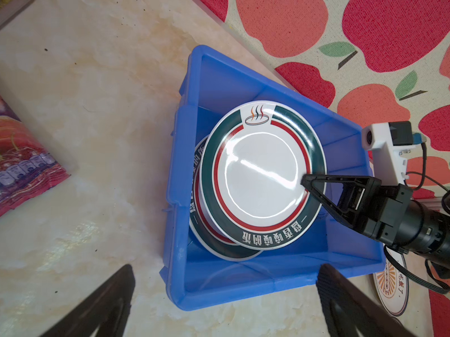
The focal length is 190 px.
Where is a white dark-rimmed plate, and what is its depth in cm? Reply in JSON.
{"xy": [263, 149], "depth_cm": 25.2}
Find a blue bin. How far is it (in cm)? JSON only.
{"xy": [205, 281], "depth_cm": 18.5}
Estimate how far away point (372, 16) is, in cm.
33.6
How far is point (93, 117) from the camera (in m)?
0.229
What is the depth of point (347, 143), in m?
0.388
